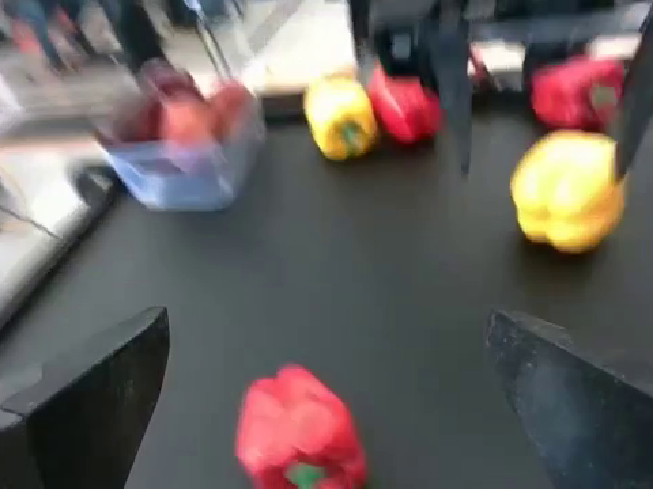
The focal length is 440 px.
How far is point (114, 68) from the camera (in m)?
3.821
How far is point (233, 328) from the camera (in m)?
0.370
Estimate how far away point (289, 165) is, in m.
0.533
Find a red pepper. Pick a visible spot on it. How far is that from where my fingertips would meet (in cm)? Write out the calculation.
Where the fingertips would meet: at (331, 325), depth ≈ 11.0 cm
Red pepper: at (297, 440), depth ≈ 23.1 cm
Ahead = object depth − fingertip depth = 23.1 − 11.0 = 12.1 cm
Right of the fingertips ≈ -0.7 cm
Down from the fingertips ≈ 8.2 cm
Total distance = √(ahead² + right² + down²) = √(12.1² + (-0.7)² + 8.2²) = 14.6 cm
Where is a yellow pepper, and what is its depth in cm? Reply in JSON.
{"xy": [566, 188], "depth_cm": 32.1}
